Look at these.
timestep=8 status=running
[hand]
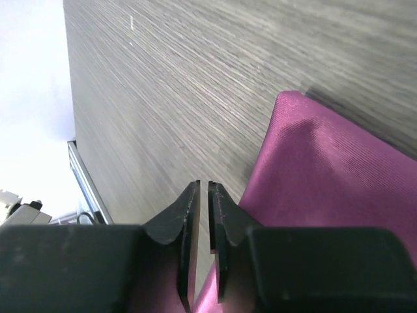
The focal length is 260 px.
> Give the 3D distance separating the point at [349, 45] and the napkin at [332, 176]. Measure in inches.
2.0
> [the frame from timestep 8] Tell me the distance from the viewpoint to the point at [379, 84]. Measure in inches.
3.4
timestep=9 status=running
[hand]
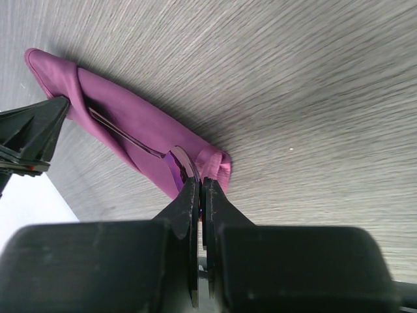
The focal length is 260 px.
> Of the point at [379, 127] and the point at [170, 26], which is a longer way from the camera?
point at [170, 26]
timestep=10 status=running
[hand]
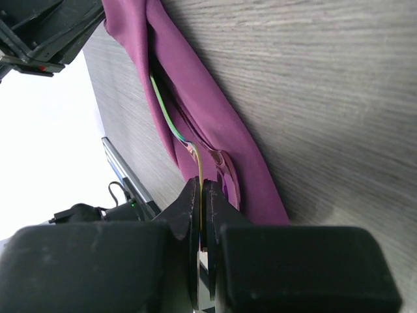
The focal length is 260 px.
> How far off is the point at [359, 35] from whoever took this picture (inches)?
3.2
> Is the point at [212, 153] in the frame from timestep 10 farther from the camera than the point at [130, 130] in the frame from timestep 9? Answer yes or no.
No.
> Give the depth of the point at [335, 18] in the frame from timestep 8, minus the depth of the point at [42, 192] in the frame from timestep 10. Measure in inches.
-23.3
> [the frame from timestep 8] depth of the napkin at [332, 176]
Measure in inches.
4.1
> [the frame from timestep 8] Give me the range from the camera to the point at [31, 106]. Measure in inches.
20.2
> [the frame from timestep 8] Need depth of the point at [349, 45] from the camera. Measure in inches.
3.6
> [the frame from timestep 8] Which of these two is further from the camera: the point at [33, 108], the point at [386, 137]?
point at [33, 108]
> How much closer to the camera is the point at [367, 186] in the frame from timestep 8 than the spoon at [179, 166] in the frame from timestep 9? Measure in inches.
2.4
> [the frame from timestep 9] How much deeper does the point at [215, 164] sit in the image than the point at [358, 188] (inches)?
1.5
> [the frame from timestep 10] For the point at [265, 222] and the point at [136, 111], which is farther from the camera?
point at [136, 111]
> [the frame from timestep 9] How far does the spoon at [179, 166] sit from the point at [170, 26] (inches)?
3.8
